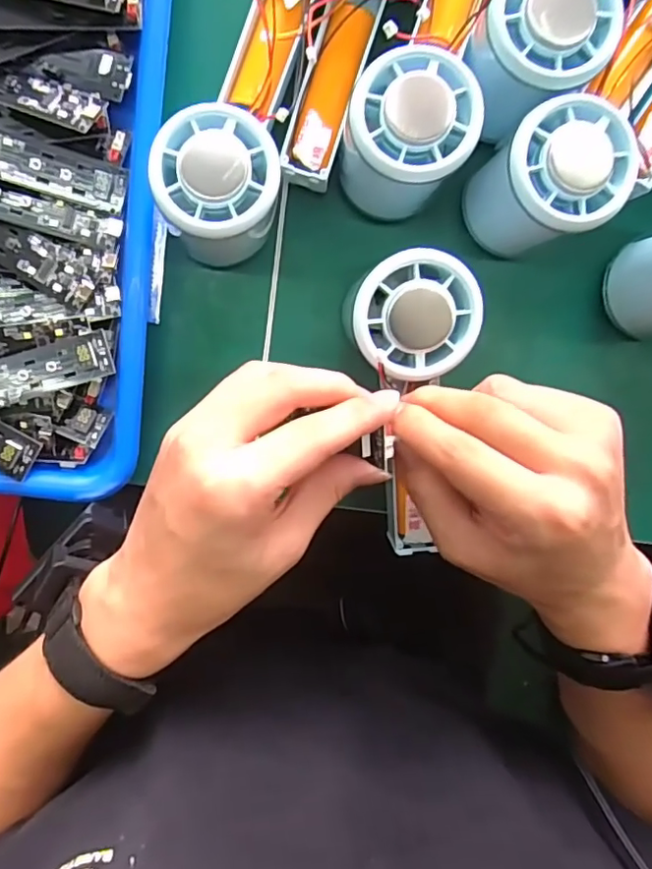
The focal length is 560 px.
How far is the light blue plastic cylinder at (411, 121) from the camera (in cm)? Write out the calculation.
Endpoints: (411, 43), (411, 217)
True size ≈ 8.5 cm
Apparent size = 217 − 43 = 174 px
Distance from the camera = focal length × true size / apparent size = 560 × 8.5 / 174 = 27.4 cm
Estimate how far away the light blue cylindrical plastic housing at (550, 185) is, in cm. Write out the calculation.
Endpoints: (621, 112), (483, 250)
True size ≈ 9.4 cm
Apparent size = √((621 − 483)² + (250 − 112)²) = 195 px
Distance from the camera = focal length × true size / apparent size = 560 × 9.4 / 195 = 27.0 cm
